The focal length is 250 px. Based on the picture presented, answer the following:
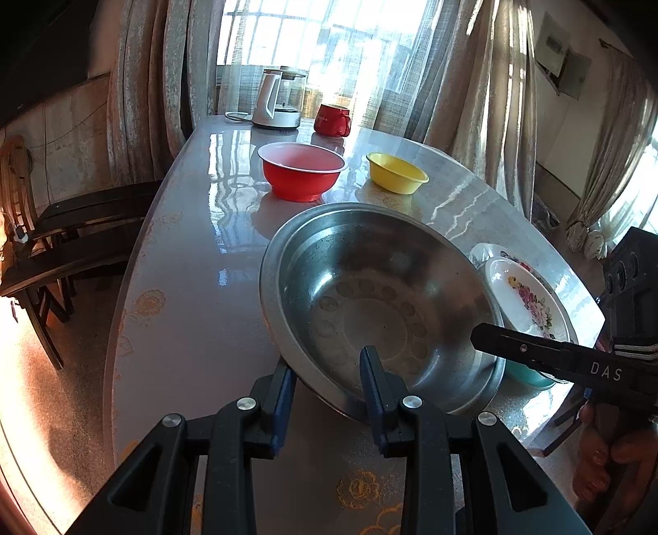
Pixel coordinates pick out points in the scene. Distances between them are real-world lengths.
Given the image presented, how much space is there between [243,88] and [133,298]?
3.316 feet

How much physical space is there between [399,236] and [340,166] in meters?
0.157

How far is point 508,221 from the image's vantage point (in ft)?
1.705

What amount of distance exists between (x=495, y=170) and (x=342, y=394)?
1.394 meters

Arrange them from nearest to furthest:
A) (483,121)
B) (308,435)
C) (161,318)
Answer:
(308,435), (161,318), (483,121)

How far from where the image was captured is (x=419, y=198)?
0.418 meters

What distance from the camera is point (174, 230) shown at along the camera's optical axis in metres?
0.229

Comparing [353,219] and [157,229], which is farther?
[157,229]

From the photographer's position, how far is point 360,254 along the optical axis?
0.682 feet

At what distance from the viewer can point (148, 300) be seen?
6.64 inches

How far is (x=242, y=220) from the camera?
0.262 m

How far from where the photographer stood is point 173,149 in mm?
747

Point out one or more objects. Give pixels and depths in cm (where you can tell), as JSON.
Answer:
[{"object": "glossy table", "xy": [197, 312], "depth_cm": 17.5}, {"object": "yellow bowl", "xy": [397, 173]}, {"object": "red mug", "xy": [331, 119], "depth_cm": 54.8}, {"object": "large steel bowl", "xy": [370, 296], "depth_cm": 20.8}, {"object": "red bowl", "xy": [302, 170], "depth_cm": 25.6}, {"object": "teal bowl", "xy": [528, 376], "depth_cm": 17.0}]

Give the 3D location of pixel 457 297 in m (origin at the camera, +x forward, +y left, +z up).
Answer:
(0.193, -0.111, -0.009)

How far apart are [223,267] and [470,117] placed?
4.242 ft

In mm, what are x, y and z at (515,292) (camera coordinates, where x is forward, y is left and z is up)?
(260, -244, -7)

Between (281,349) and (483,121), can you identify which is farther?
(483,121)

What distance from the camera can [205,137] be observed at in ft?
1.470
